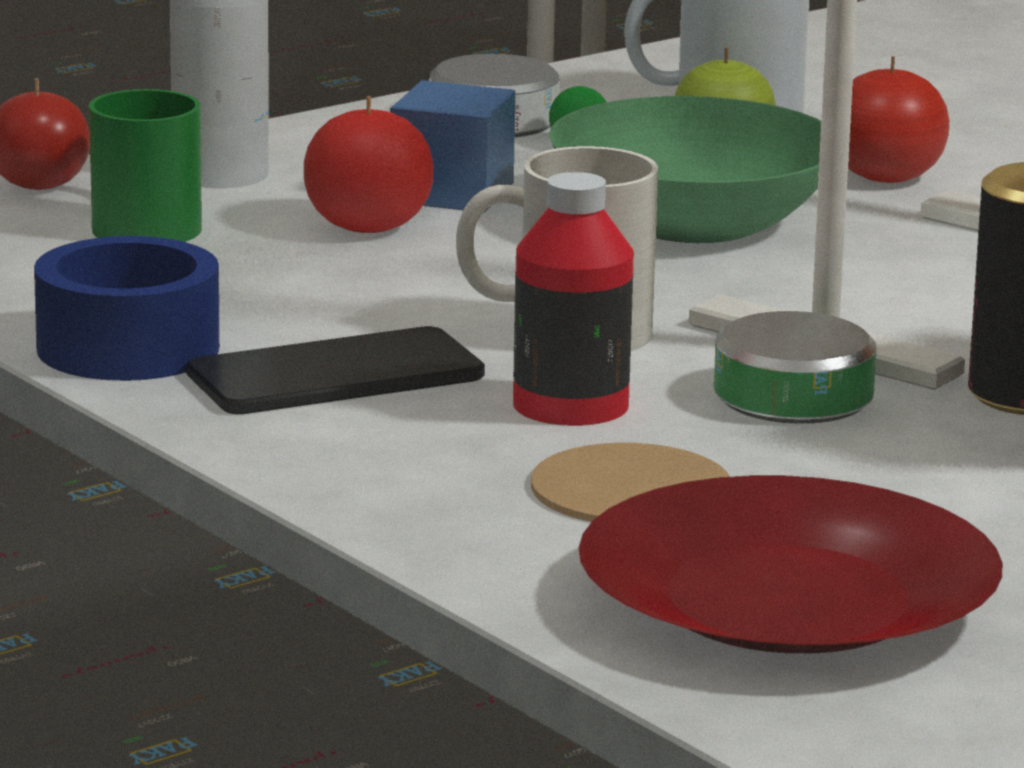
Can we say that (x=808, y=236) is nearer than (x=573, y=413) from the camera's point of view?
No

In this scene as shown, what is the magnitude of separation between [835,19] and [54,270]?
439mm

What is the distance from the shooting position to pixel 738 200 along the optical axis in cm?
215.5

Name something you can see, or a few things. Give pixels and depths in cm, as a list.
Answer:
- plate (790, 561): 175.4 cm

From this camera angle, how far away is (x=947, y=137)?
2309mm

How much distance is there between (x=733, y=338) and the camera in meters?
1.950

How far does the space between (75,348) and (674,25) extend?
326.1cm

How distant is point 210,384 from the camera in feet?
6.391

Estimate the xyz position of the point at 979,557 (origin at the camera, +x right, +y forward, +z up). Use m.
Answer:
(0.218, 1.722, -0.081)

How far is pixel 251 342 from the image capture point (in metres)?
2.032

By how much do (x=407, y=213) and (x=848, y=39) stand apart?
34.1cm

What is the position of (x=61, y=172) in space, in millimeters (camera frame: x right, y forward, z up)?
(-275, 2257, 129)

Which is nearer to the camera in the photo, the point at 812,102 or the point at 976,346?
the point at 976,346

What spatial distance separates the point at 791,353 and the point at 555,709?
0.348m

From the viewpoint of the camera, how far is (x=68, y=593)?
332.4cm

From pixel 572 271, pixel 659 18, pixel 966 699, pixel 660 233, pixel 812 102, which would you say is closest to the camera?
pixel 966 699

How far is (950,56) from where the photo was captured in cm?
260.0

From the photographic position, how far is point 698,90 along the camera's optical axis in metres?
2.336
